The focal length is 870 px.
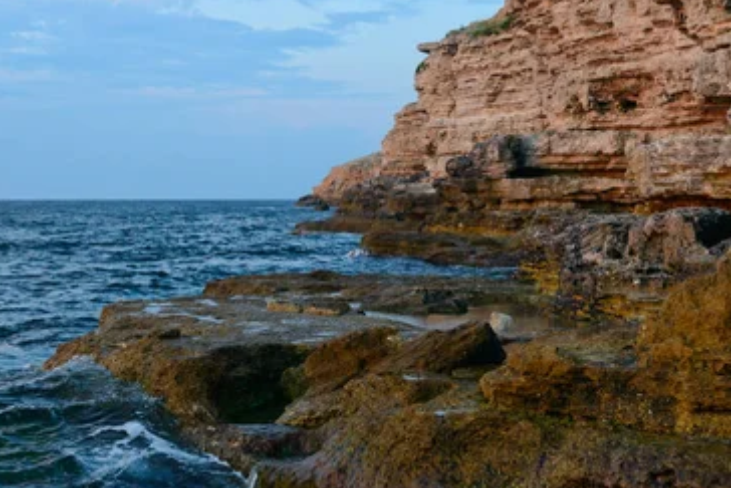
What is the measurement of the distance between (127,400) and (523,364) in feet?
20.6

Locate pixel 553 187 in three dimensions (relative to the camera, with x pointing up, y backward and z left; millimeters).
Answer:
(1944, -29652, -6531)

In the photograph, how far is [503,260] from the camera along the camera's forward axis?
27289 mm

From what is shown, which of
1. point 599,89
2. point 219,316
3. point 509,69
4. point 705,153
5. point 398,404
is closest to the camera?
point 398,404

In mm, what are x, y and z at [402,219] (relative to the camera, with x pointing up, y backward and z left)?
(1224, -43802, -1903)

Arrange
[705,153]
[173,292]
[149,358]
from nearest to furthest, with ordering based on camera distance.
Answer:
1. [149,358]
2. [705,153]
3. [173,292]

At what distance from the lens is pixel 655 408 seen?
6.79 meters

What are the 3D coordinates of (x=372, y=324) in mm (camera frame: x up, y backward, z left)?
(-1290, -14208, -132)

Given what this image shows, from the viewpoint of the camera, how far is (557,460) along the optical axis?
21.5 ft

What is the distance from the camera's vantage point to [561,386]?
7.29 metres

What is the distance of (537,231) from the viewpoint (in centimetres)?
2535

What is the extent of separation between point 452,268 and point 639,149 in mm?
7288

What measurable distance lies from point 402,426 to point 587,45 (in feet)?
92.6

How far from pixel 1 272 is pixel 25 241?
56.2 feet

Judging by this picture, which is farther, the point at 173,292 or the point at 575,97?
the point at 575,97

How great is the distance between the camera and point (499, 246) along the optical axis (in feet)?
96.3

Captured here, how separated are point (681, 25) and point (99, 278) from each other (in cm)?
2028

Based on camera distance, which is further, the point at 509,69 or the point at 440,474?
the point at 509,69

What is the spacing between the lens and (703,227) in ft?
49.6

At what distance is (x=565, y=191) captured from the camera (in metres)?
29.3

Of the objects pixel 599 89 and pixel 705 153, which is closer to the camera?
pixel 705 153

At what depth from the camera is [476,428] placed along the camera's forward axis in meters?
7.22

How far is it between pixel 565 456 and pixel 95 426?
6661 millimetres
